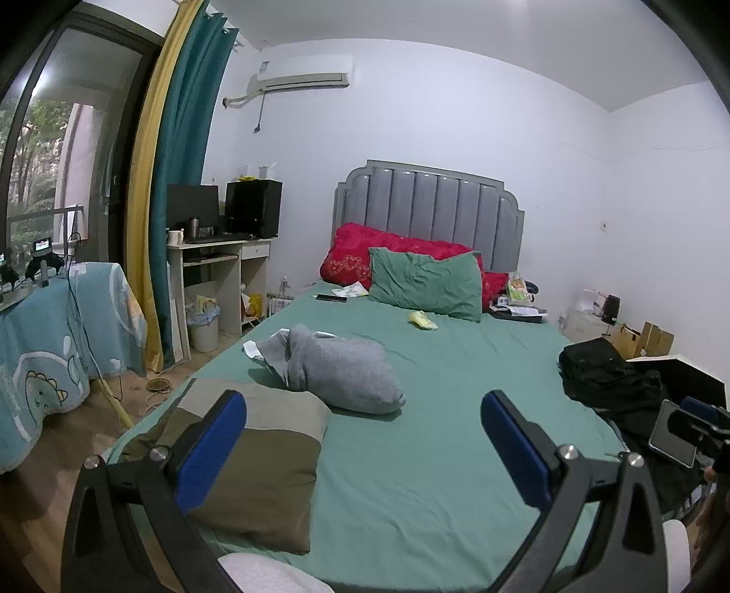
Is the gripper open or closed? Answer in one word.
Open
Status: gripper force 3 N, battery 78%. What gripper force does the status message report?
The reported gripper force is 3 N.
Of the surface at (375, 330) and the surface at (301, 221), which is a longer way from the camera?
The surface at (301, 221).
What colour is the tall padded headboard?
Grey
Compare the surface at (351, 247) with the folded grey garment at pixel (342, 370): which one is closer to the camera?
The folded grey garment at pixel (342, 370).
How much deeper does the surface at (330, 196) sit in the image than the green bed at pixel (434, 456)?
Approximately 160.0 centimeters.
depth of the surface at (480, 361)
Approximately 93.5 centimeters.
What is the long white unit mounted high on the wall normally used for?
It is an air conditioner, used to cool or heat the room.
